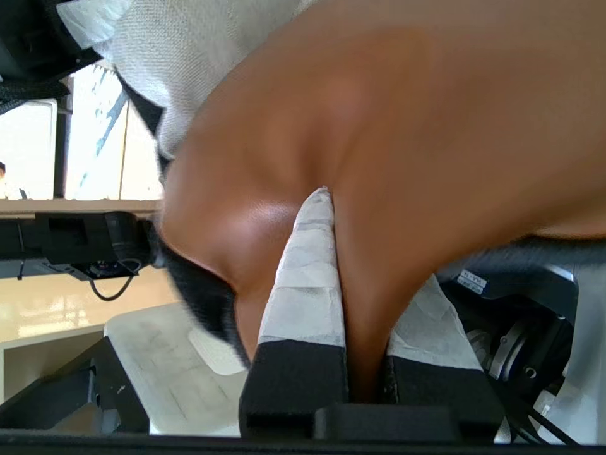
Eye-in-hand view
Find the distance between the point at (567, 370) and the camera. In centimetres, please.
49.8 centimetres.

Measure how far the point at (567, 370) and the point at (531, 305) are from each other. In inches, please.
3.4 inches.

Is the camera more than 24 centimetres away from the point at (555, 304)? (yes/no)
Yes.

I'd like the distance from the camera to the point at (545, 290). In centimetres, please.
52.1 centimetres.

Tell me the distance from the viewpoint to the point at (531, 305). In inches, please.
21.0 inches.

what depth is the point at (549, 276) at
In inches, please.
20.4 inches.

